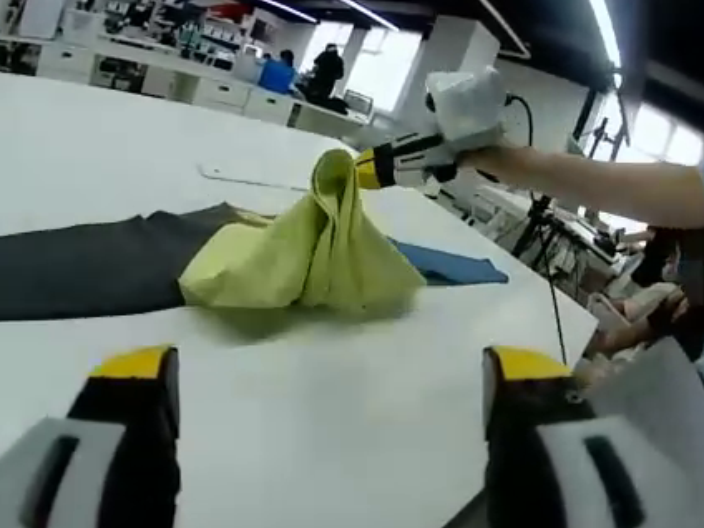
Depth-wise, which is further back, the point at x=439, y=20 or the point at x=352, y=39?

the point at x=352, y=39

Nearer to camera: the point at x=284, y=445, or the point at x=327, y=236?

the point at x=284, y=445

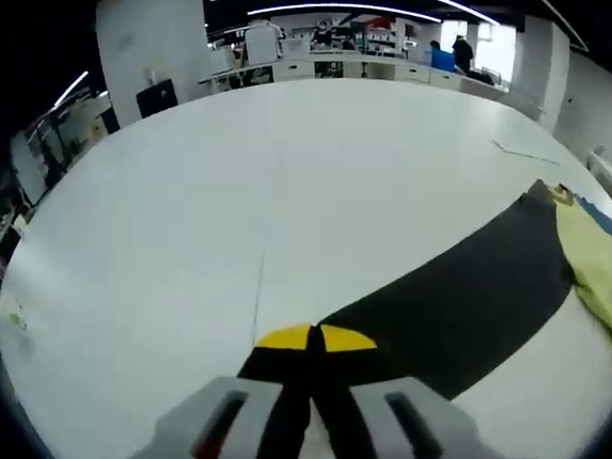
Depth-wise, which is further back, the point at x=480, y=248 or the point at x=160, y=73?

the point at x=160, y=73

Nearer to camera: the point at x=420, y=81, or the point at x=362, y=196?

the point at x=362, y=196

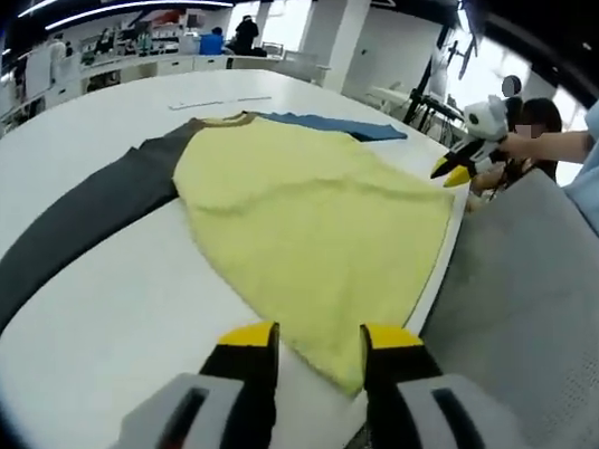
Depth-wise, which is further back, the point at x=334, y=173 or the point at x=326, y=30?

the point at x=326, y=30

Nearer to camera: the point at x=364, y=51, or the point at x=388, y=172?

the point at x=388, y=172

